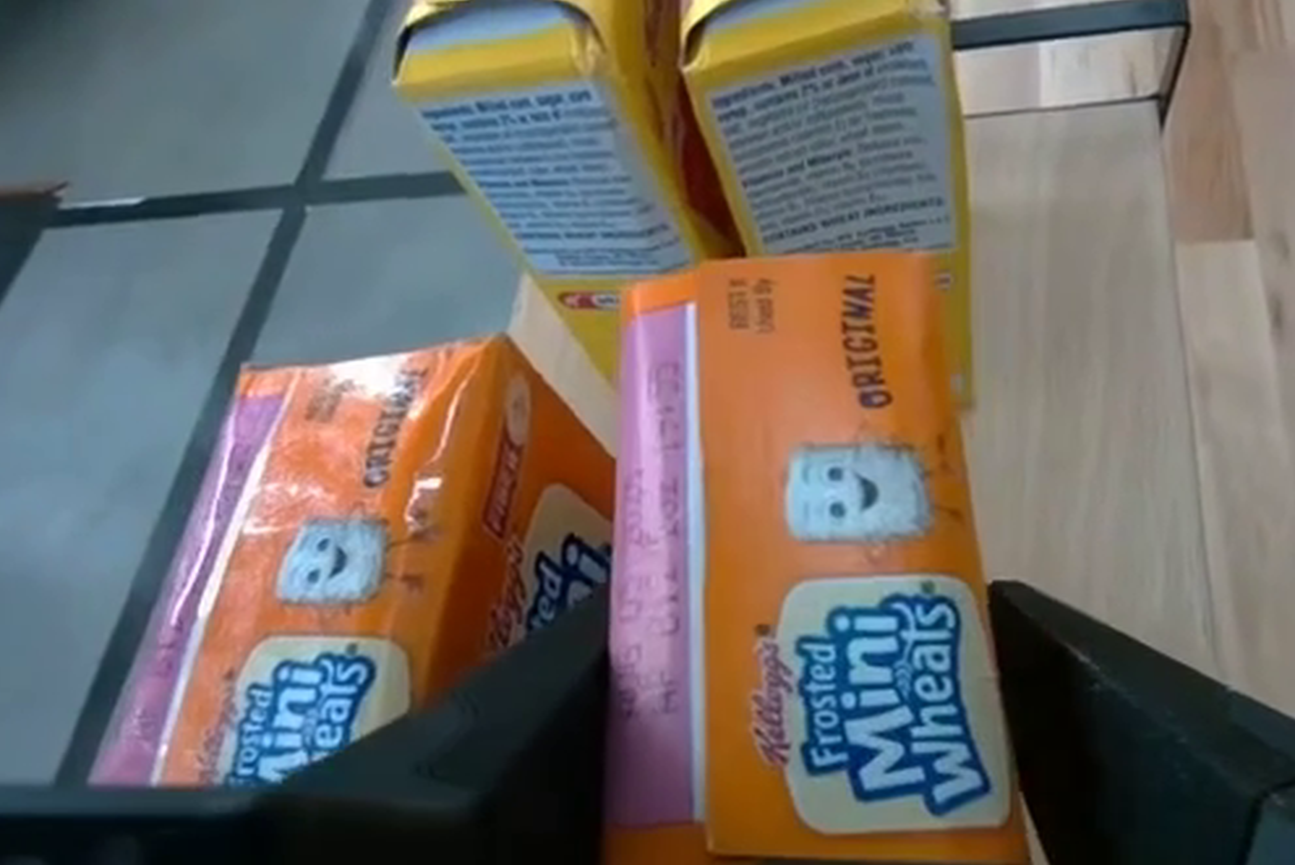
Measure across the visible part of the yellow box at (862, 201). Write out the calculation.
Physical size ~ 4.3 cm
Edge pixels: (729, 201), (967, 201)
Size in pixels = 967 - 729 = 238 px
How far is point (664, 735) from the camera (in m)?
0.073
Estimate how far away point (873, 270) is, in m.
0.089
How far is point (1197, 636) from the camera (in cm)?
18.6
